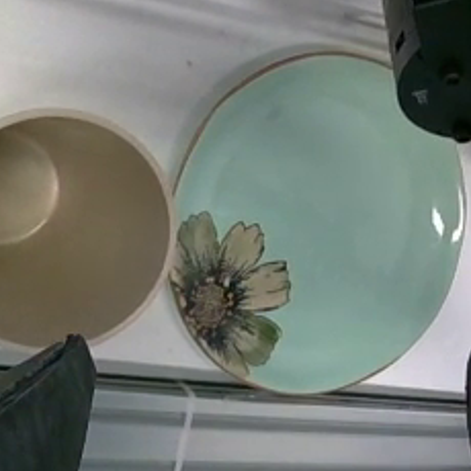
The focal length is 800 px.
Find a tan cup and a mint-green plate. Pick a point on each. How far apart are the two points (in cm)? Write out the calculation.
Tan cup: pixel (50, 211), depth ≈ 39.8 cm
Mint-green plate: pixel (322, 207), depth ≈ 47.1 cm
Gap in the image plane ≈ 13.7 cm
Depth gap = 47.1 − 39.8 = 7.3 cm
Straight-line distance = √(gap in the image plane² + depth gap²) = √(13.7² + 7.3²) = 15.5 cm
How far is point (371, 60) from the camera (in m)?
0.453
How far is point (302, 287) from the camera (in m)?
0.477
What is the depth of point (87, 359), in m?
0.149
